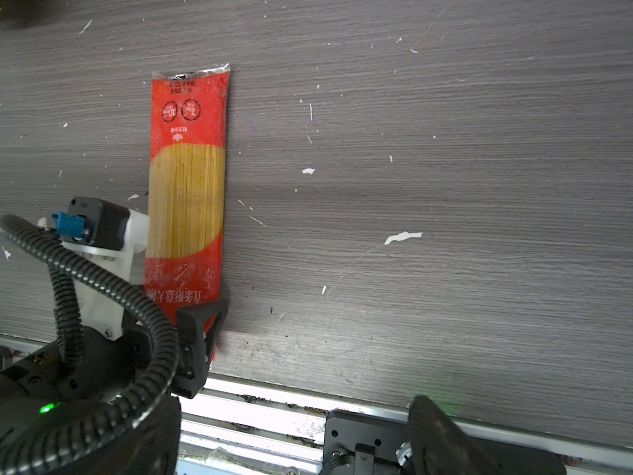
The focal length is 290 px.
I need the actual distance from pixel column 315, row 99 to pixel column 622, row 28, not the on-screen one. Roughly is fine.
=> 26 cm
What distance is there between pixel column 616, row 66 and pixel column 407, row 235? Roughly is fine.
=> 21 cm
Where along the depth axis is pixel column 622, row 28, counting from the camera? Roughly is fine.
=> 26 cm
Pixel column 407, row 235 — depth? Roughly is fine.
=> 28 cm
